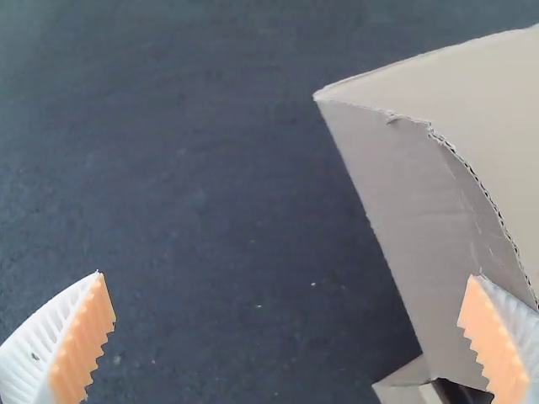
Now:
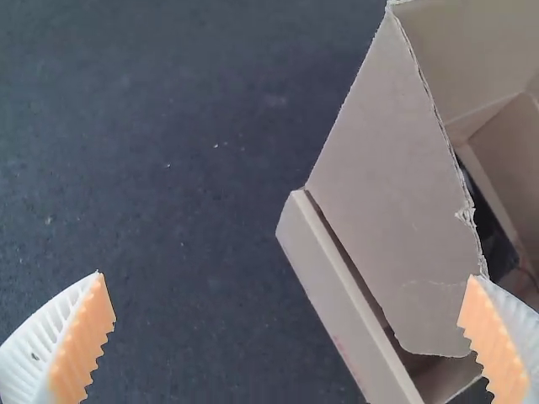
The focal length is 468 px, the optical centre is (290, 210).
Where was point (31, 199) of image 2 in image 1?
hidden
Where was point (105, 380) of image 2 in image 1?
out of view
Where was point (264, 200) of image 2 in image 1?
[366, 346]
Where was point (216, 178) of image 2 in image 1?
[315, 322]
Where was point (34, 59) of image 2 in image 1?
[82, 151]
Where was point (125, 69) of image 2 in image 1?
[199, 179]
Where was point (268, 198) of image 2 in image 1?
[370, 343]
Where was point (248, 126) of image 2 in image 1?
[349, 260]
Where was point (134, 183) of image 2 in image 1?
[220, 326]
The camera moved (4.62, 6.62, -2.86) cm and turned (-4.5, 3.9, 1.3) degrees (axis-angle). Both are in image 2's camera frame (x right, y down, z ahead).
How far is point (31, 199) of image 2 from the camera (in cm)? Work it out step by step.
Match in image 1: hidden, so can't triangulate
Depth ≈ 28.0 cm
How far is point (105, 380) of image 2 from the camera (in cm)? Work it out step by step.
Match in image 1: out of view, so can't triangulate
Depth ≈ 25.4 cm
